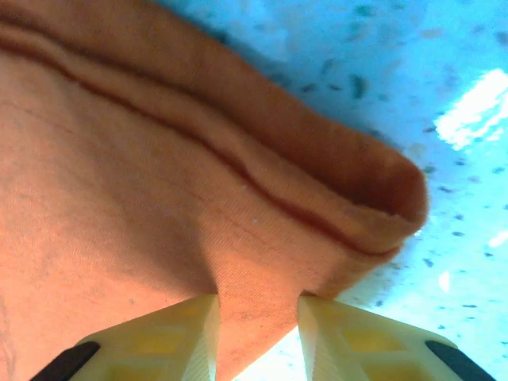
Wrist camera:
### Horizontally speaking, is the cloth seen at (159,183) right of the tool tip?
no

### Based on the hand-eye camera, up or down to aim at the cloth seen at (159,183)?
up

